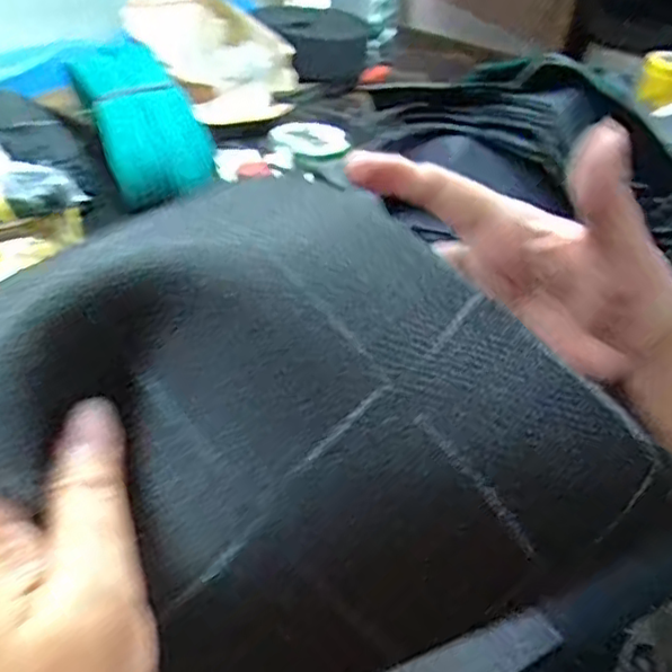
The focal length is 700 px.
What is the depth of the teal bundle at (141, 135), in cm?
88.6
